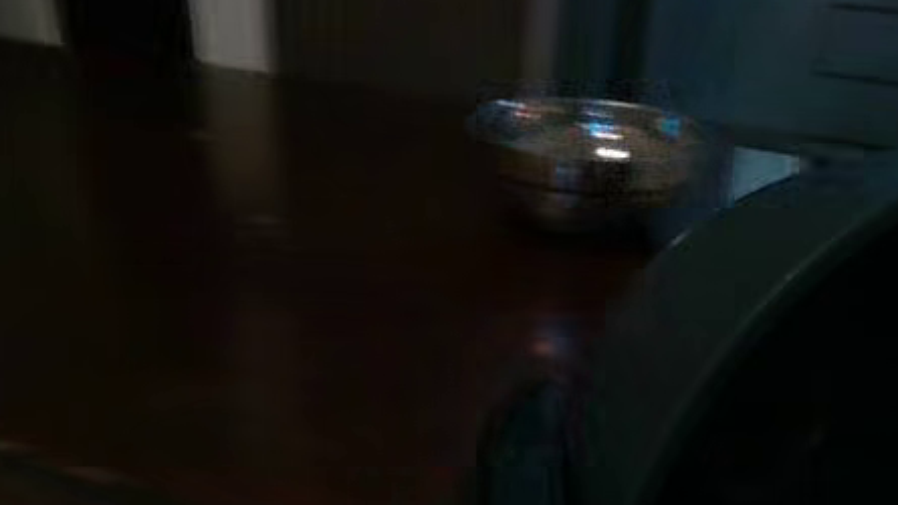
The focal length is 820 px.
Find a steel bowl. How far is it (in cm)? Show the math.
Location: (586, 164)
Endpoints: (497, 163), (689, 163)
Size in the image = 689 − 497 = 192 px
Real size ≈ 12.4 cm
Distance from the camera = focal length × real size ÷ size in the image = 820 × 12.4 ÷ 192 = 53.0 cm
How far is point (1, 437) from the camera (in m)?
0.346
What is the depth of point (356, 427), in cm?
36.0
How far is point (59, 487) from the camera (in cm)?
32.9
